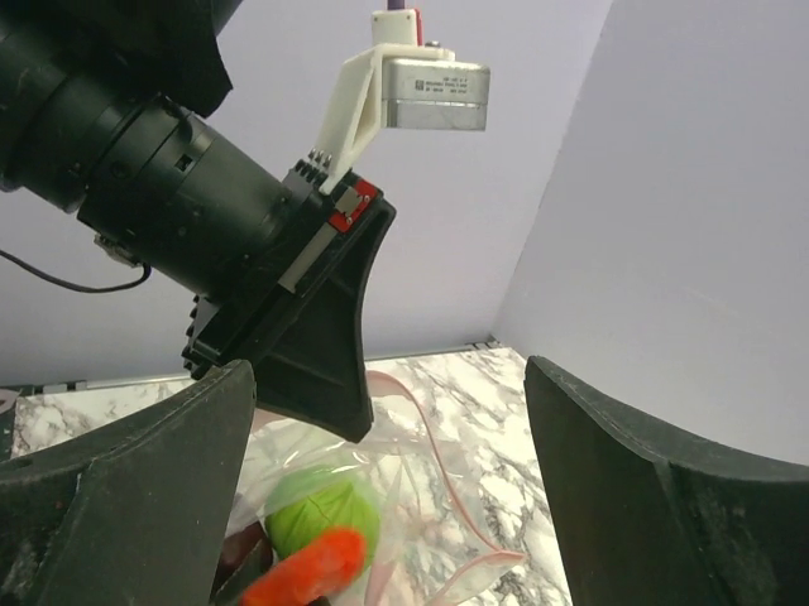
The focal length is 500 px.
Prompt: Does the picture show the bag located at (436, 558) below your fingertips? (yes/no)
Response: Yes.

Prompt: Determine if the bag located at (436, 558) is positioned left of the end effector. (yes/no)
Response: no

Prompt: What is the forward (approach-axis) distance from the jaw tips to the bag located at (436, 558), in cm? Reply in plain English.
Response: Along where the gripper points, the separation between its tips and the bag located at (436, 558) is 3.5 centimeters.

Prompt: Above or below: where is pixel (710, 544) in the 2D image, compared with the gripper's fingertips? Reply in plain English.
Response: Pixel (710, 544) appears below the gripper's fingertips in the 2D image.

